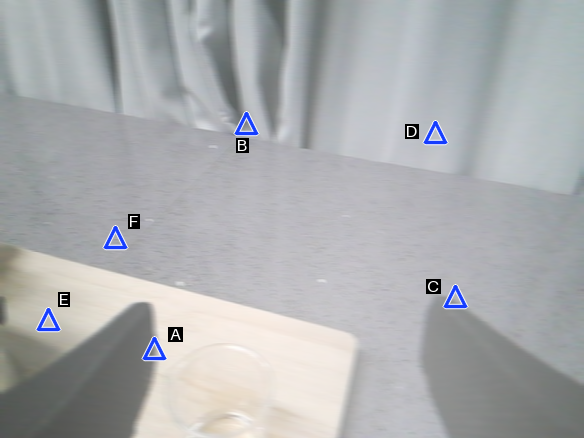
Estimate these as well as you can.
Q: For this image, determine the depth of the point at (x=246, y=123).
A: 62.9 cm
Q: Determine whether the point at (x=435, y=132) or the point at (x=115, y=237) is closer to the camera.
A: the point at (x=115, y=237)
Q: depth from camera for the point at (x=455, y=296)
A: 37.9 cm
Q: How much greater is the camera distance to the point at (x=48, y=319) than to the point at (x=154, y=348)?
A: 20.0 cm
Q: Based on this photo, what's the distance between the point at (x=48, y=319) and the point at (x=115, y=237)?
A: 12.0 cm
